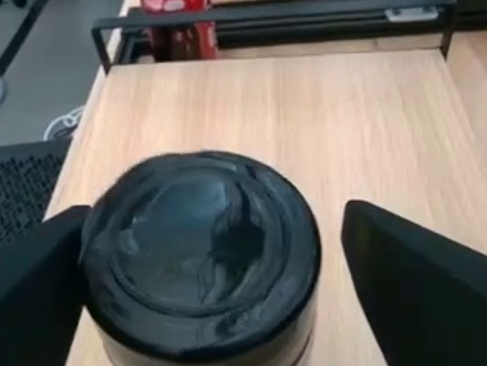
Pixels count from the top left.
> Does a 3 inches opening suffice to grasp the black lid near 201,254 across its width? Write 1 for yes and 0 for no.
1
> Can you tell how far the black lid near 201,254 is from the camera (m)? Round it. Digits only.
0.08
